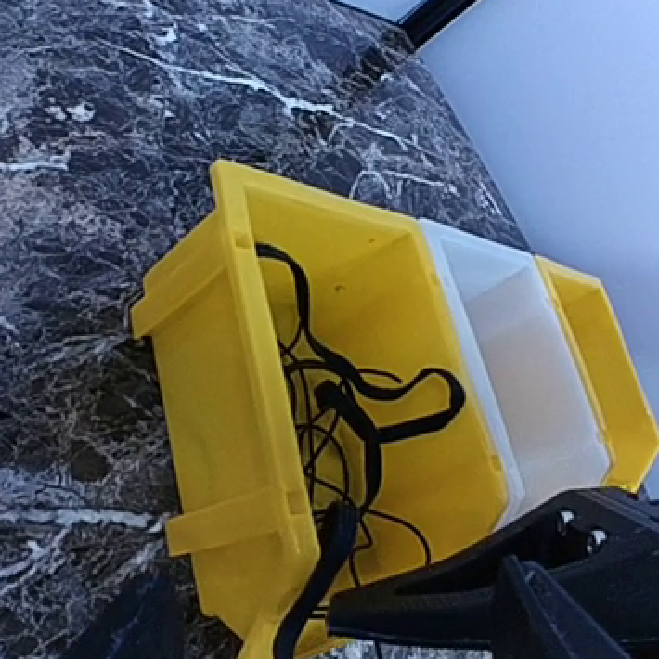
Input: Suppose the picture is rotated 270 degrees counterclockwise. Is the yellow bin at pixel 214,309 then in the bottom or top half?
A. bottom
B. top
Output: B. top
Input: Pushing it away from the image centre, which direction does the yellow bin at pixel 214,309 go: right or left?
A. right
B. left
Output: B. left
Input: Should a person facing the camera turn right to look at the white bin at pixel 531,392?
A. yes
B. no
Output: B. no
